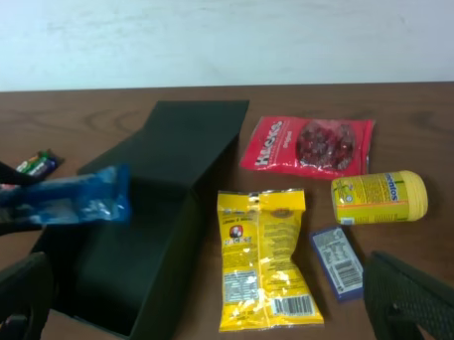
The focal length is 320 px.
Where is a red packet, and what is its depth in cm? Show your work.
Pixel: (312, 147)
Edges: (248, 144), (367, 150)
Apparent size = √((367 - 248)² + (150 - 144)²) = 119 px
Physical size ≈ 16.3 cm
Distance from the camera = focal length · physical size / apparent size = 320 · 16.3 / 119 = 43.8 cm
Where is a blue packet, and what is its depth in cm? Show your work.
Pixel: (84, 199)
Edges: (62, 179), (65, 224)
Apparent size = √((65 - 62)² + (224 - 179)²) = 45 px
Physical size ≈ 4.5 cm
Distance from the camera = focal length · physical size / apparent size = 320 · 4.5 / 45 = 32.0 cm
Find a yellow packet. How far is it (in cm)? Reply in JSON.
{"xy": [268, 300], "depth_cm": 34.3}
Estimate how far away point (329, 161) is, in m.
0.428
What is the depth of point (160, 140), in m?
0.561
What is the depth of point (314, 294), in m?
0.360
